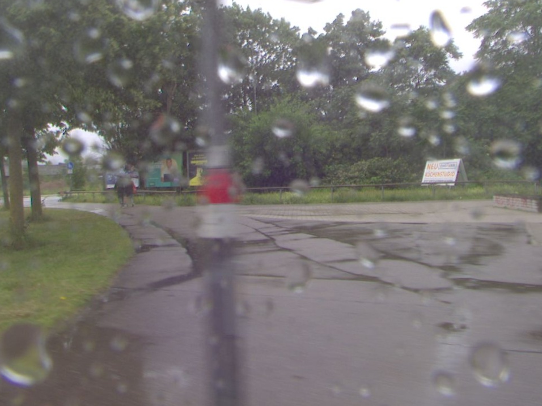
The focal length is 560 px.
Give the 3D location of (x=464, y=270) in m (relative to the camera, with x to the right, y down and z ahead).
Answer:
(2.68, 0.90, 7.84)

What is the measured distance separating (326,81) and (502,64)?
581 inches

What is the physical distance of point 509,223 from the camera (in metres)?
13.7

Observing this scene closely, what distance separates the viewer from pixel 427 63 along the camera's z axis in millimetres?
42408

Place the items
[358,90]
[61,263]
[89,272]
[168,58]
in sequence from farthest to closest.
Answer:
[358,90] → [168,58] → [61,263] → [89,272]

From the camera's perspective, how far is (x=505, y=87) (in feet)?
136

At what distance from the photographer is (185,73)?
43.6 m

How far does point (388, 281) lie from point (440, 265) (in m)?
1.24

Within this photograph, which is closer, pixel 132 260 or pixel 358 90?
pixel 132 260

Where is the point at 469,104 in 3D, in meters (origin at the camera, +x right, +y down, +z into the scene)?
(14.40, -6.88, 40.47)

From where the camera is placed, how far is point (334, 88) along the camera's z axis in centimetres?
5366

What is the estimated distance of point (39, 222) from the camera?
795 inches

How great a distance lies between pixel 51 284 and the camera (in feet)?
25.5

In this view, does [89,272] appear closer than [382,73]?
Yes

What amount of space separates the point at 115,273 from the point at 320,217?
10.9m

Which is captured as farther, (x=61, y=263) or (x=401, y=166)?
(x=401, y=166)

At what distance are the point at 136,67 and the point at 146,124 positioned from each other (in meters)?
33.7

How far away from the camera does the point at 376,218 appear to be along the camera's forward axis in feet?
56.2

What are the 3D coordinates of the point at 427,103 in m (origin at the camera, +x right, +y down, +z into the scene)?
(10.55, -6.45, 37.64)

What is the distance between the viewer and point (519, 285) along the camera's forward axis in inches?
269

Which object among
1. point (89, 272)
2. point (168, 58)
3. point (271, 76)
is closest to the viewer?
point (89, 272)

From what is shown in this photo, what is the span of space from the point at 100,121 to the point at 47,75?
790 cm

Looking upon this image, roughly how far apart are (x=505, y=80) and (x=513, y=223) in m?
32.1
